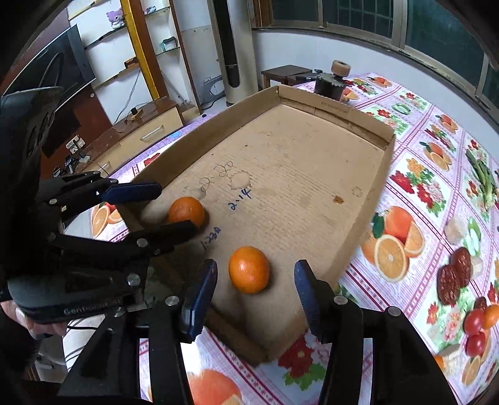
What's the minimum gripper opening that fits around the fruit at (248, 263)?
a. 3 centimeters
b. 5 centimeters
a.
Checking: how far is the fruit at (248, 263) from my camera right now?
a. 25 centimeters
b. 12 centimeters
b.
How far does the camera sit from the shallow cardboard tray?
a. 51 centimeters
b. 80 centimeters
c. 21 centimeters
d. 33 centimeters
c.
